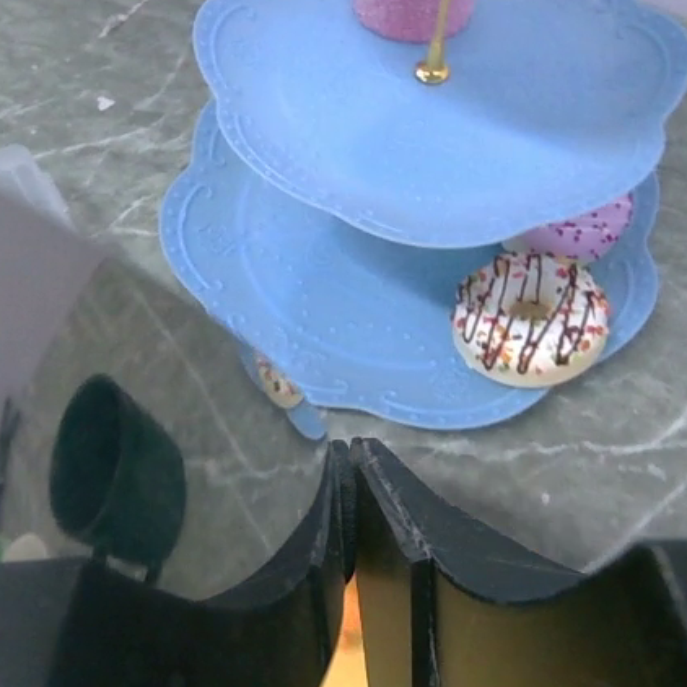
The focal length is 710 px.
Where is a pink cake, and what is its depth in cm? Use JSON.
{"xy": [396, 23], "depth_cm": 31.0}
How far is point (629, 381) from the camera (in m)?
0.347
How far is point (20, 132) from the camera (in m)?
0.445
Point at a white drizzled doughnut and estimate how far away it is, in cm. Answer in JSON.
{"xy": [531, 316], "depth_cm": 31.9}
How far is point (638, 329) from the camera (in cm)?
36.0
